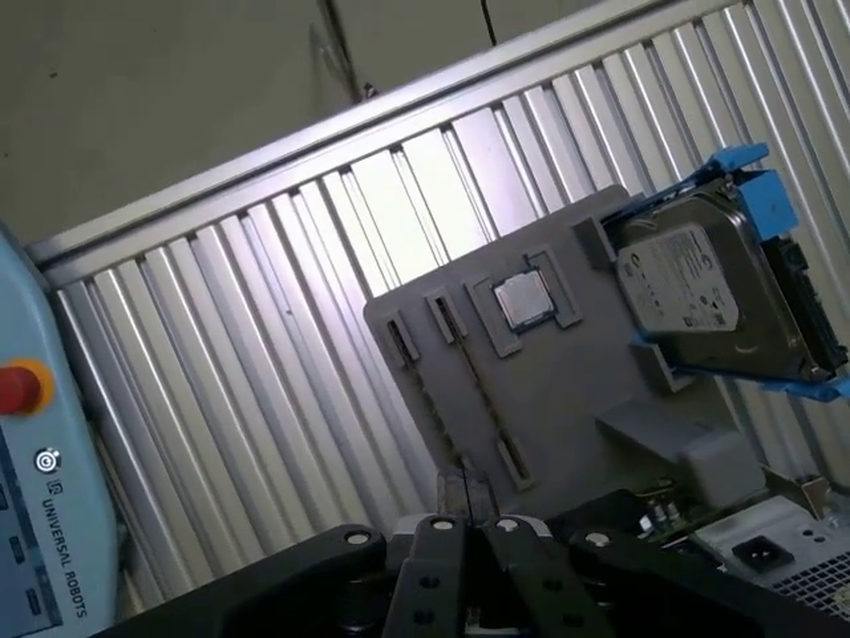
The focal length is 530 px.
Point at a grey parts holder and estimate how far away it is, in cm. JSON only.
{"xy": [502, 344], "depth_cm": 36.1}
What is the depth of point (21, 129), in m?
1.096
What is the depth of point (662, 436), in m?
0.280
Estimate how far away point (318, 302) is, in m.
0.374
